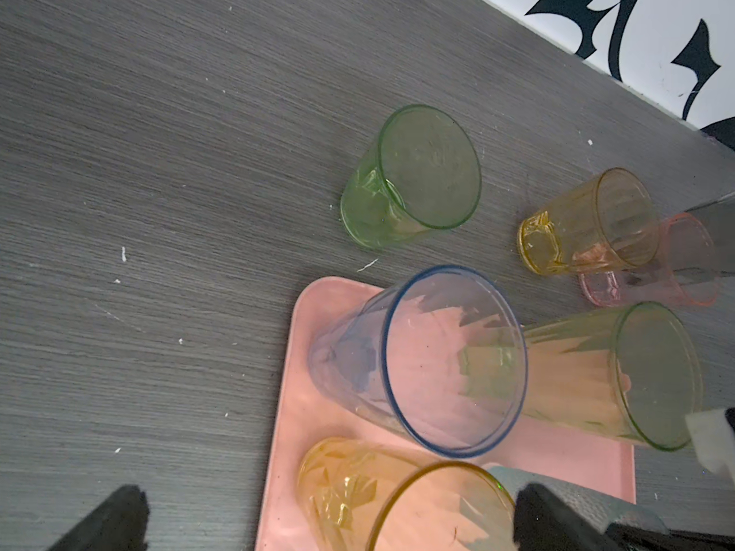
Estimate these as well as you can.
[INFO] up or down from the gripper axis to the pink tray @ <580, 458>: down
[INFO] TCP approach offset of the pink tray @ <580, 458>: 0.21 meters
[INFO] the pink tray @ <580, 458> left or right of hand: right
